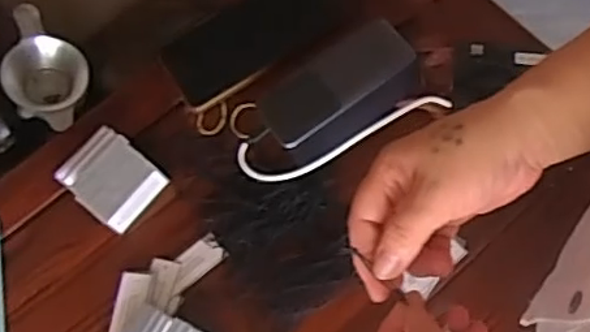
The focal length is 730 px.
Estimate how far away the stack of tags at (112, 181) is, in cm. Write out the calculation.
Edge pixels: (79, 149), (146, 211)
True span ~ 7.7 cm
Span in the image = sqrt((146 - 79)**2 + (211 - 149)**2) = 91 px
Depth = focal length * true span / span in the image = 730 * 7.7 / 91 = 61.8 cm
